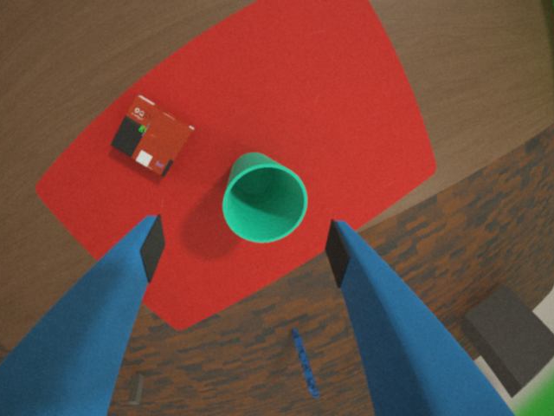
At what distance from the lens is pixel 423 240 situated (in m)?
1.66

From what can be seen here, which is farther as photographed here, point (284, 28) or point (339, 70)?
point (339, 70)

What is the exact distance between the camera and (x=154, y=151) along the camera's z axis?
0.28m

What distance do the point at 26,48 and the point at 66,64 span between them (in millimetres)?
75

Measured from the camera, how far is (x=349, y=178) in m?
0.37

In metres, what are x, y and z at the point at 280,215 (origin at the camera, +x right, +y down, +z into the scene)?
(0.004, 0.008, 0.292)

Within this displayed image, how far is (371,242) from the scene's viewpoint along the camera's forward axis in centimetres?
156.1

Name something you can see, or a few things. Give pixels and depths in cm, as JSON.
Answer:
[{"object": "box", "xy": [151, 135], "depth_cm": 27.2}, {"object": "cup", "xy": [263, 198], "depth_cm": 33.1}]

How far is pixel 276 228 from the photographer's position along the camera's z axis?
11.04 inches

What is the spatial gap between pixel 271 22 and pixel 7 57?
35.3 cm

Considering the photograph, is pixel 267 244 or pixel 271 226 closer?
pixel 271 226

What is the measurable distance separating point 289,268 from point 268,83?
0.862 feet

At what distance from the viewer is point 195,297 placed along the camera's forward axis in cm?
40.1

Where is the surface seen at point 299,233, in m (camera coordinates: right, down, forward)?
(0.031, 0.036, 0.388)

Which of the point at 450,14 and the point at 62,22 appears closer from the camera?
the point at 62,22

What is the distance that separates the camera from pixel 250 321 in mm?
1643

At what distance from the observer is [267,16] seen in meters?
0.26

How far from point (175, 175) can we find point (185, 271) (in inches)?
5.77
